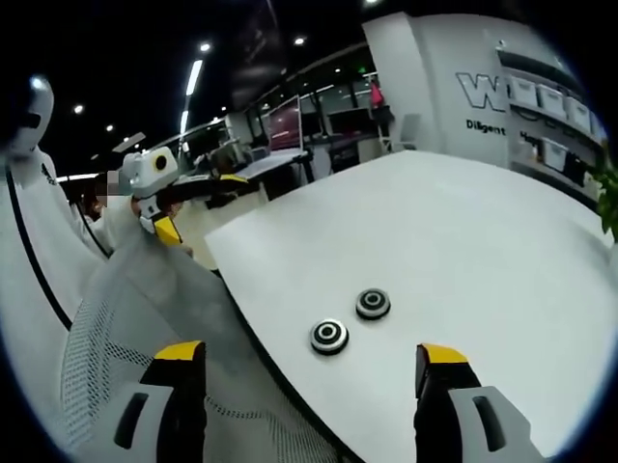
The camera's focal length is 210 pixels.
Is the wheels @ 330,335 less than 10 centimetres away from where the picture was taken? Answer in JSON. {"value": false}
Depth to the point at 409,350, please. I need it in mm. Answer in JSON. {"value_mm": 184}
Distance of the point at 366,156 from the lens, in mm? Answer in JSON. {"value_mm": 2344}
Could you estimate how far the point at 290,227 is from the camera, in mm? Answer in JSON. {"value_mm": 485}
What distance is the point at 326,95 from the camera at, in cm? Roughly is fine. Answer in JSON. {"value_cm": 325}
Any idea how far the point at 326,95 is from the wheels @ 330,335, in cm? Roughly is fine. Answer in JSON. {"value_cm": 432}
